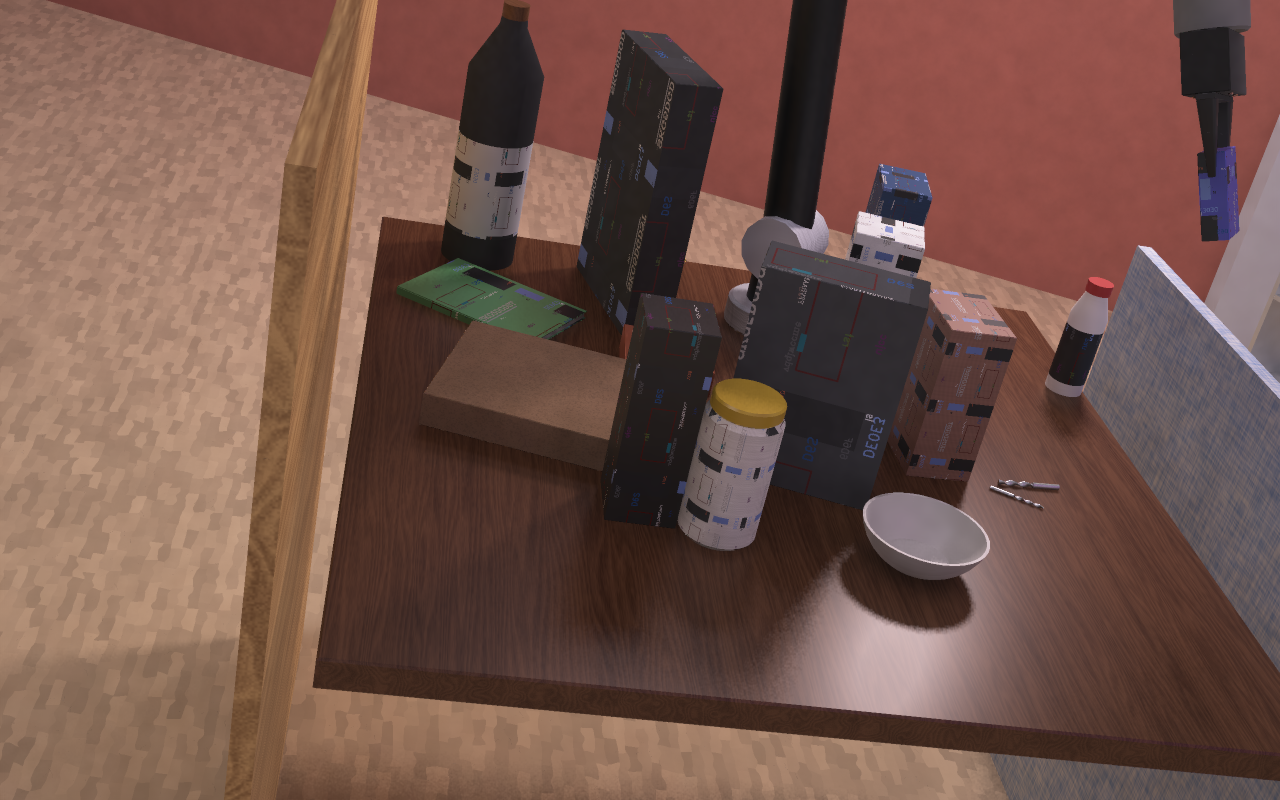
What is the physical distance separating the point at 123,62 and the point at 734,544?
3.366 metres

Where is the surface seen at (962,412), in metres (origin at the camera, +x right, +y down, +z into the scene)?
(0.328, 0.013, 1.591)

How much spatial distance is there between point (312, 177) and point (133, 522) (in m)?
1.574

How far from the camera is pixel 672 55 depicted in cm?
173.6

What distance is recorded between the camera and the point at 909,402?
163.1 centimetres

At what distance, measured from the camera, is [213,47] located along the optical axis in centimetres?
449.6

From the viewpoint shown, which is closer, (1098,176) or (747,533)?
(747,533)

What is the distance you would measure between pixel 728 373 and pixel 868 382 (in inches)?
11.65

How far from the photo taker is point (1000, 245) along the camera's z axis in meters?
4.072

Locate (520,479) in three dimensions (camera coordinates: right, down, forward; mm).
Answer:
(-112, 74, 1465)

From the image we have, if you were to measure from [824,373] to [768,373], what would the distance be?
0.176 feet

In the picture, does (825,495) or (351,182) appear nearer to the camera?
(825,495)

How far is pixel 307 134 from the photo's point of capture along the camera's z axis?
1.035 metres

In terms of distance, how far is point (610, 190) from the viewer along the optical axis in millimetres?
1821

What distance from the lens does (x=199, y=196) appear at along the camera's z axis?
355.8 cm

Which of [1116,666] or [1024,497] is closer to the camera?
[1116,666]

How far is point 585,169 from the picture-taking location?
4.220 m
